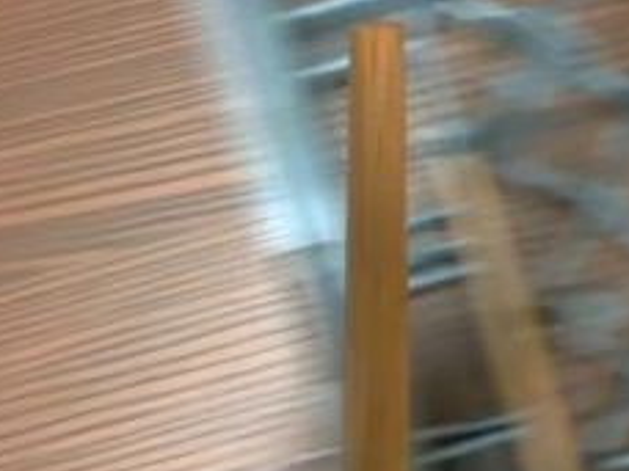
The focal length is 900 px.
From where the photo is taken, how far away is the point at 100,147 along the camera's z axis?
301 mm

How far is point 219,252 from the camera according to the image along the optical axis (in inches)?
11.61

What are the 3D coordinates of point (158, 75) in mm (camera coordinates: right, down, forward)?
(-50, -52, 302)

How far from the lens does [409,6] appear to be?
294 millimetres

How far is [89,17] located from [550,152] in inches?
6.18

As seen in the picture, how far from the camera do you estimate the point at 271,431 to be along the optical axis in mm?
288

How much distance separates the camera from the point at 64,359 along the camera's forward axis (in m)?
0.295

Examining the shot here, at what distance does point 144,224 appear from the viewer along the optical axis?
29.8 centimetres

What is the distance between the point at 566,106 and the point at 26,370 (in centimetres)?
19.6

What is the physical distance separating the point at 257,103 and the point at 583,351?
0.144 m

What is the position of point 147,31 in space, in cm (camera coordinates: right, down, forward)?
(-5.4, -6.6, 30.4)

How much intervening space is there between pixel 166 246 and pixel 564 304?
130 millimetres

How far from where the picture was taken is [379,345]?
0.299 ft

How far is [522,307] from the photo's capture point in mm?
284

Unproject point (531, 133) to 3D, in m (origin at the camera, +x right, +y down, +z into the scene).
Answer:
(0.070, -0.033, 0.290)

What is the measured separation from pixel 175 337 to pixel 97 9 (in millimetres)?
111

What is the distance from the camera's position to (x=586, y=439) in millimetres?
277

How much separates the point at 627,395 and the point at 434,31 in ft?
0.436
